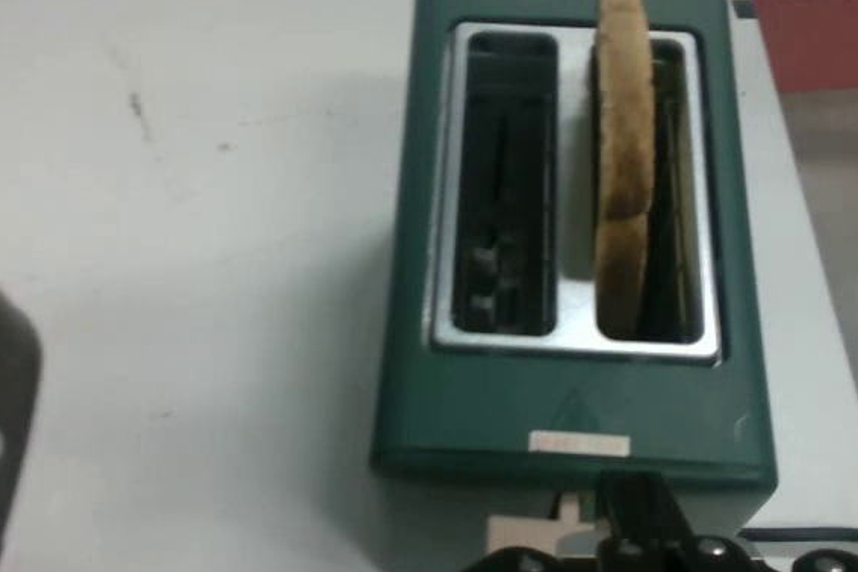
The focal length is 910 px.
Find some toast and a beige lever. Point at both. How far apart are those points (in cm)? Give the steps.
Toast: at (624, 161), depth ≈ 27.6 cm
Beige lever: at (525, 531), depth ≈ 28.3 cm
Difference across the image ≈ 11.7 cm
Depth difference = 28.3 - 27.6 = 0.7 cm
Distance = √(difference across the image² + depth difference²) = √(11.7² + 0.7²) = 11.7 cm
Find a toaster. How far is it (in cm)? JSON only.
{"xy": [578, 403], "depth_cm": 28.8}
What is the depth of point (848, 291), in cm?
121.6
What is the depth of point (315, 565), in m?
0.424
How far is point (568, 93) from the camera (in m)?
0.345
